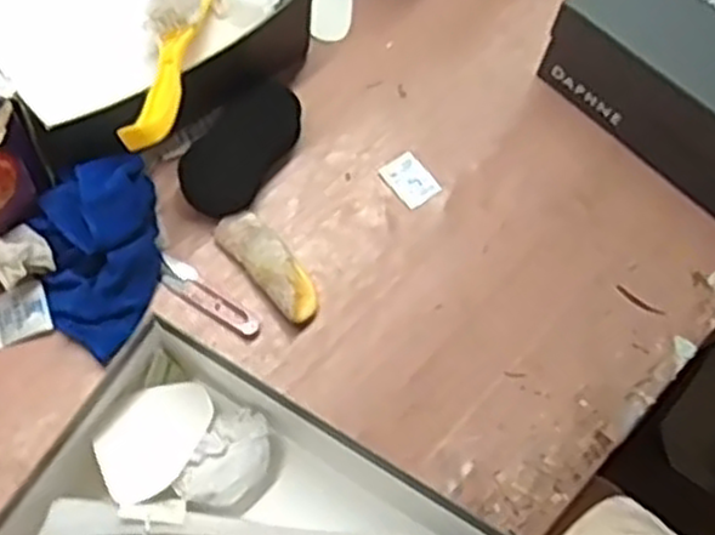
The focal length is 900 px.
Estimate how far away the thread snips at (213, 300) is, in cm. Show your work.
Edges: (161, 264), (256, 338)
True size: about 9.6 cm
Apparent size = sqrt((256 - 161)^2 + (338 - 264)^2) = 120 px
Distance from the camera = focal length * true size / apparent size = 900 * 9.6 / 120 = 72.0 cm
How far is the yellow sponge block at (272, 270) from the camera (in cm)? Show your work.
Edges: (222, 219), (313, 319)
True size: about 10.8 cm
Apparent size = sqrt((313 - 222)^2 + (319 - 219)^2) = 135 px
Distance from the camera = focal length * true size / apparent size = 900 * 10.8 / 135 = 72.0 cm
